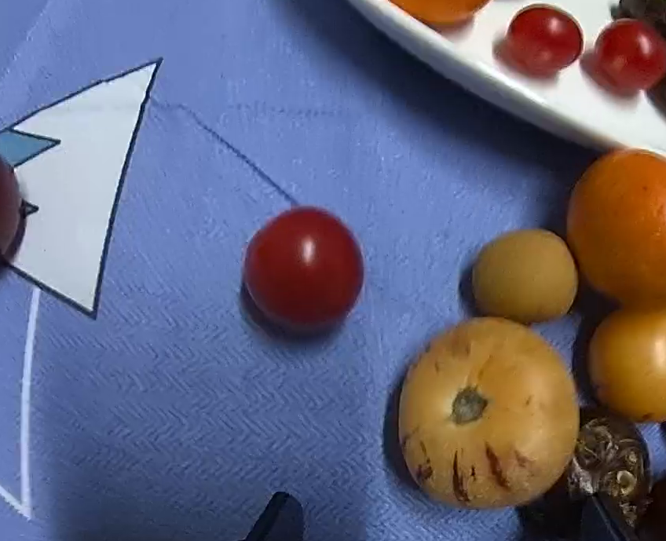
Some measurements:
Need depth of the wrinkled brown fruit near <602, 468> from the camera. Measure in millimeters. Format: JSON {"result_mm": 106}
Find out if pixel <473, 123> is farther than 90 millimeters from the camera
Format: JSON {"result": true}
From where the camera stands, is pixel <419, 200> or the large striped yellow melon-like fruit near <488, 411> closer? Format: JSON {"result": "large striped yellow melon-like fruit near <488, 411>"}
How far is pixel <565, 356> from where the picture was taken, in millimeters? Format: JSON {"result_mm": 135}
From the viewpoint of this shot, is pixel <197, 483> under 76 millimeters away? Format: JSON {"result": false}
